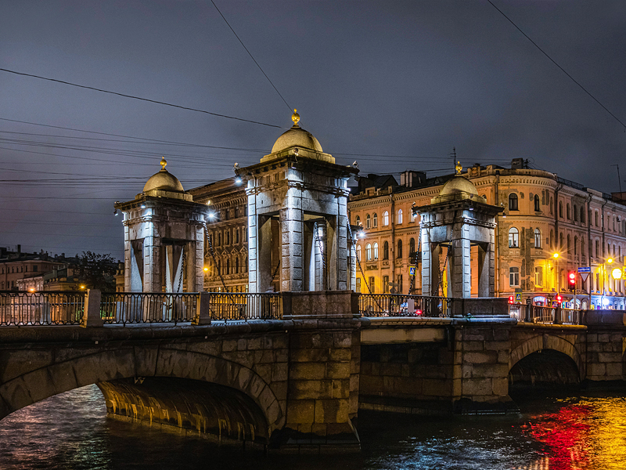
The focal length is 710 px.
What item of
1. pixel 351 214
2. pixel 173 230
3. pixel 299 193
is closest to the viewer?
pixel 299 193

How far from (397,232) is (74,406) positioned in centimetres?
3872

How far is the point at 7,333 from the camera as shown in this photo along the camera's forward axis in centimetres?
1426

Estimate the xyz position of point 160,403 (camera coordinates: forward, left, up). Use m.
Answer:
(25.81, 5.59, -6.13)

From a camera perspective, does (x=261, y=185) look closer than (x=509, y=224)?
Yes

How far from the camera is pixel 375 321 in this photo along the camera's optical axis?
24.7 m

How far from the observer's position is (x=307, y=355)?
20.9 metres

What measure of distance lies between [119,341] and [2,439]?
1107 centimetres

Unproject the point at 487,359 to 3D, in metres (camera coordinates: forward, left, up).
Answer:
(28.81, -7.13, -5.06)

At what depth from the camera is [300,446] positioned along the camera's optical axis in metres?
20.4

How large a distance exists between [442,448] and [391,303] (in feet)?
18.5

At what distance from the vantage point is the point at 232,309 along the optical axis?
69.3 ft

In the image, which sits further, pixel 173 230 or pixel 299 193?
pixel 173 230

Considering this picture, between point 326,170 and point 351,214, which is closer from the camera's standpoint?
point 326,170

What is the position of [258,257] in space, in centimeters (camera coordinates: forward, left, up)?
(2338, 180, -74)

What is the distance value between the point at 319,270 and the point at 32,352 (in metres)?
14.0

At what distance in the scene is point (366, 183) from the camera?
74750mm

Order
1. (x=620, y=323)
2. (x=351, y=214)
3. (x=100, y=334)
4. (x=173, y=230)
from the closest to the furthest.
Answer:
(x=100, y=334)
(x=173, y=230)
(x=620, y=323)
(x=351, y=214)

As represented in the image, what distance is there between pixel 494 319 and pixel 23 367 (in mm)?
19549

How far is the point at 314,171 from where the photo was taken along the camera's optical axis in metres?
22.7

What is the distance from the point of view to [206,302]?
18.3 m

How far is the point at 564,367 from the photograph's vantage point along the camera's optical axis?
39.0 m

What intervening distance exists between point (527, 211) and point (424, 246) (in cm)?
2895
